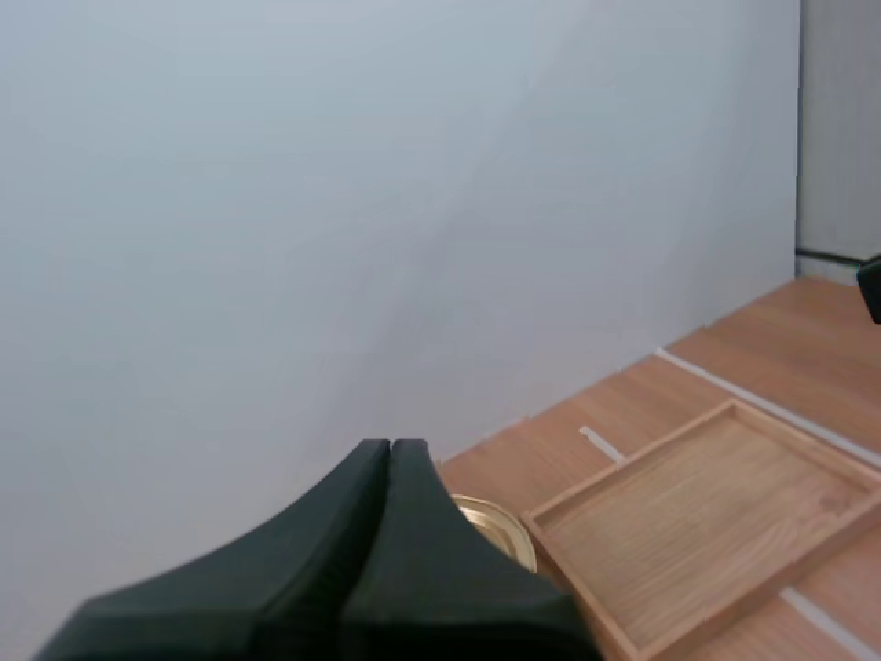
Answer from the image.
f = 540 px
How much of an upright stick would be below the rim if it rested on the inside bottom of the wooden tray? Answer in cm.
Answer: 1.6
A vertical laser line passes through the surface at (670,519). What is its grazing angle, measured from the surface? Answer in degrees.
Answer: 90
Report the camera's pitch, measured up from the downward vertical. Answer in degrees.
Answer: 64
